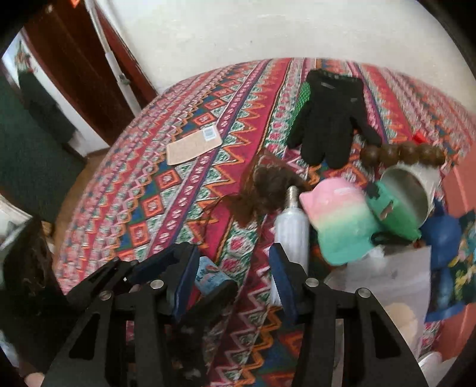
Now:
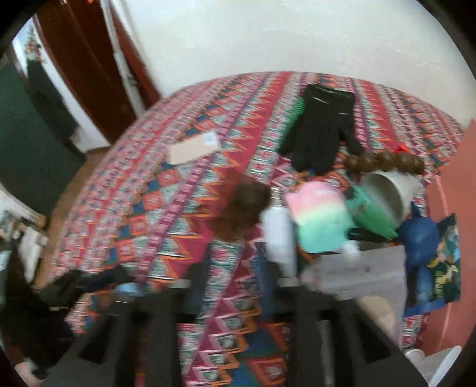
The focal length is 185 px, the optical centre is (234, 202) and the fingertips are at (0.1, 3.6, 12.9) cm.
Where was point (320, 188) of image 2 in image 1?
[339, 186]
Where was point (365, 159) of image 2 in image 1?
[386, 152]
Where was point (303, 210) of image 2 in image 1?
[322, 212]
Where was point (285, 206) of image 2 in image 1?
[301, 209]
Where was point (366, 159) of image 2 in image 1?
[387, 151]
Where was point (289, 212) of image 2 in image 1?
[306, 216]
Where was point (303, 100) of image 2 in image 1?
[308, 87]
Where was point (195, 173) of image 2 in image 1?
[196, 173]
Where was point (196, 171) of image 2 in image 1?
[197, 170]
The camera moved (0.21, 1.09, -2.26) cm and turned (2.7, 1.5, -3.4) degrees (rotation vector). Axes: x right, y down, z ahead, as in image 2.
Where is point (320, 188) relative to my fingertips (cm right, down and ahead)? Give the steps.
Match in image 1: (339, 186)
Lens distortion: too large to triangulate
Depth ≈ 16.1 cm
Right of the camera ≈ 8.1 cm
Down from the camera ≈ -1.3 cm
Offset = (right, down, depth) - fingertips = (8.1, -1.3, 16.1) - (0.1, 3.6, 12.9) = (8.0, -4.9, 3.2) cm
Would closing now pinch that exact spot? no
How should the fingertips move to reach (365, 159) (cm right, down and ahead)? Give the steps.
Match in image 1: (386, 152)
Lens distortion: too large to triangulate
Depth ≈ 13.9 cm
Right of the camera ≈ 12.3 cm
Down from the camera ≈ -4.0 cm
Offset = (right, down, depth) - fingertips = (12.3, -4.0, 13.9) - (0.1, 3.6, 12.9) = (12.2, -7.6, 1.0) cm
Would closing now pinch that exact spot? no
